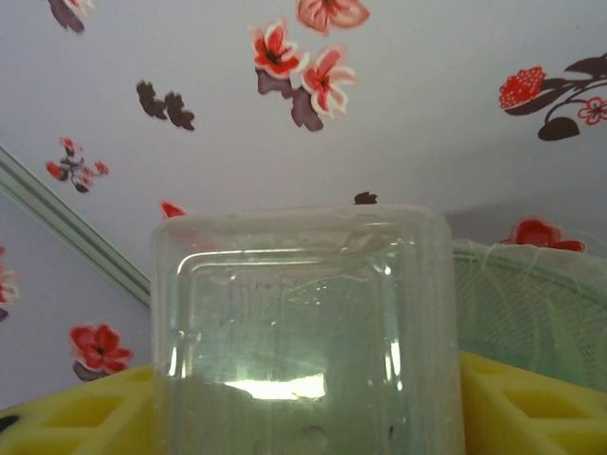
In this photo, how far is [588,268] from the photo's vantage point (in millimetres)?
150

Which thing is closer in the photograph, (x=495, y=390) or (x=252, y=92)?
(x=495, y=390)

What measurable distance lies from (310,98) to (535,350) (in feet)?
0.812

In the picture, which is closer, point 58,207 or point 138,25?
point 138,25

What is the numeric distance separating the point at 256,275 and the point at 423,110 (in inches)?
10.31

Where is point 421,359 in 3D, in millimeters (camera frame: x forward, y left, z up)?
(74, -23, -26)

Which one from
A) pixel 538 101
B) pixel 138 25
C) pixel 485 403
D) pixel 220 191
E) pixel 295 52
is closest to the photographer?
pixel 485 403

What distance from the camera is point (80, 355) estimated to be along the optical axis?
1.906ft

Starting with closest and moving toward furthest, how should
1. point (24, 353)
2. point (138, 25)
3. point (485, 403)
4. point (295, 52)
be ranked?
point (485, 403)
point (295, 52)
point (138, 25)
point (24, 353)

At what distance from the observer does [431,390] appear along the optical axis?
0.239 ft

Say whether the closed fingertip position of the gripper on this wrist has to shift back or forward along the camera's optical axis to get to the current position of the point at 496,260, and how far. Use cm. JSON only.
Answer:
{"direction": "forward", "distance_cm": 8.9}

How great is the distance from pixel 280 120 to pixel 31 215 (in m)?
0.452

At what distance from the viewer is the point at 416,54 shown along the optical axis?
0.267 metres

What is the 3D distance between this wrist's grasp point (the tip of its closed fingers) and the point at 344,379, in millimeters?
21

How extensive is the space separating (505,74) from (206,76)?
0.811 feet

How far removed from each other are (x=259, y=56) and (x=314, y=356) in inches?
11.46

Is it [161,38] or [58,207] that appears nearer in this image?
[161,38]

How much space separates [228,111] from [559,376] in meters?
0.327

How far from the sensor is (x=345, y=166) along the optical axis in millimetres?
356

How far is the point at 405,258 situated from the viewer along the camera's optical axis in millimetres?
77

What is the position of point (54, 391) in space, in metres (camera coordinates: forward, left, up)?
(0.546, 0.376, -0.245)

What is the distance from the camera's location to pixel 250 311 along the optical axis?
0.252 feet

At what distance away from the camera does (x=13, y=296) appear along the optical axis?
1.719 feet

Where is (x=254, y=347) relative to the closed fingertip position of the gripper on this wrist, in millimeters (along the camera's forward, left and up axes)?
(-17, 12, 12)

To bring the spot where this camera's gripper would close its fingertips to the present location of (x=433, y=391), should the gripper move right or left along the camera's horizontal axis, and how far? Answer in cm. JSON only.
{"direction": "right", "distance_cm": 2.4}

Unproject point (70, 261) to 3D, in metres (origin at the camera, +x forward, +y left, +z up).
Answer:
(0.589, 0.379, -0.053)

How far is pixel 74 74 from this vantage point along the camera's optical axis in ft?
1.262
